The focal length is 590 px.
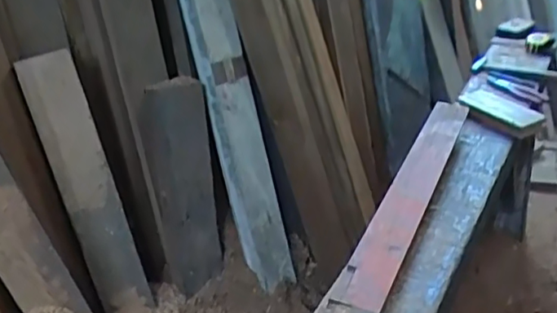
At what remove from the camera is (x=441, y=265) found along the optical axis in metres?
1.074

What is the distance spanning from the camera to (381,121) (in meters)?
1.815

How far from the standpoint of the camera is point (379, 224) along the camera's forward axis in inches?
42.02

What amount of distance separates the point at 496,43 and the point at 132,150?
1.838m

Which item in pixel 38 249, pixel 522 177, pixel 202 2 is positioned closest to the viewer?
pixel 38 249

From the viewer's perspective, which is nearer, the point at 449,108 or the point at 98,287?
the point at 98,287

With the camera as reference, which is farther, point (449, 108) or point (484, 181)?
point (449, 108)

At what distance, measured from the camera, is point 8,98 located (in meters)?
1.151

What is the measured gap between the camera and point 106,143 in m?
1.320

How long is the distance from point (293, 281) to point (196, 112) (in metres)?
0.554

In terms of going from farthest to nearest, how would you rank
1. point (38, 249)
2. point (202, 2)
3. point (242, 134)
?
point (242, 134) > point (202, 2) > point (38, 249)

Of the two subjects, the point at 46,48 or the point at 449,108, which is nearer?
the point at 46,48

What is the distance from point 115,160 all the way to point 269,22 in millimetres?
468

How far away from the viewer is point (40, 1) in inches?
46.21

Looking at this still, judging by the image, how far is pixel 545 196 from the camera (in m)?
2.472

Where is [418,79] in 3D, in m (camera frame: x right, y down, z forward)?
(0.446, -0.245, 1.895)

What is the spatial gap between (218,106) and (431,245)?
0.567 m

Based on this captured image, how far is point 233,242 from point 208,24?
546 mm

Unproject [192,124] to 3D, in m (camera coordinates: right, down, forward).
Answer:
(-0.198, -0.074, 1.345)

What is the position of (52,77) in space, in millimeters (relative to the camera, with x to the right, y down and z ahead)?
(-450, -159, 1149)

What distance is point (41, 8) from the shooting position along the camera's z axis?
1178 millimetres

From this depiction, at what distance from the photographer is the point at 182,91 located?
4.340 ft

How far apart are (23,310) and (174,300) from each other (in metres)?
0.387
